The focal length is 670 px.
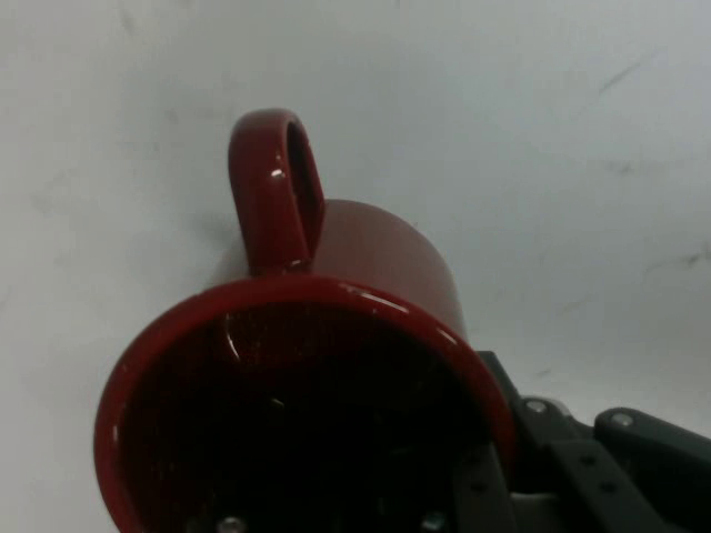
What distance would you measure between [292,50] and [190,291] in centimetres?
11.6

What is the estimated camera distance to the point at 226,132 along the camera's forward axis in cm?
28.9

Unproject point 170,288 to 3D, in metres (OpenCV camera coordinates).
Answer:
(-0.085, 0.010, 0.308)

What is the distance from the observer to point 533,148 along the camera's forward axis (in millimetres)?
276

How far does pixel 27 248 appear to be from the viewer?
0.312m

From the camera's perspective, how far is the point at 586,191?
277 mm

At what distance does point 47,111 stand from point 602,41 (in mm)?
234

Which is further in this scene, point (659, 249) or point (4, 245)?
point (4, 245)

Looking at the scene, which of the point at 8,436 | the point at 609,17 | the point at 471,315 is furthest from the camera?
the point at 8,436

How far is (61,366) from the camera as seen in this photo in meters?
0.324

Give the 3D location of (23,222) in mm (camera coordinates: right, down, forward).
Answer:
(-151, -20, 309)

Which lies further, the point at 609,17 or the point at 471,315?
the point at 471,315

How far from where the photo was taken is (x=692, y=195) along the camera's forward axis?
0.893ft

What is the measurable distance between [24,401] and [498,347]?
22.8 centimetres

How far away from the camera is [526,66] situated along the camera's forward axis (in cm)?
27.0

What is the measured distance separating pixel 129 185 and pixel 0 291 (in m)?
0.083

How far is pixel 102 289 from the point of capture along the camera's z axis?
312mm
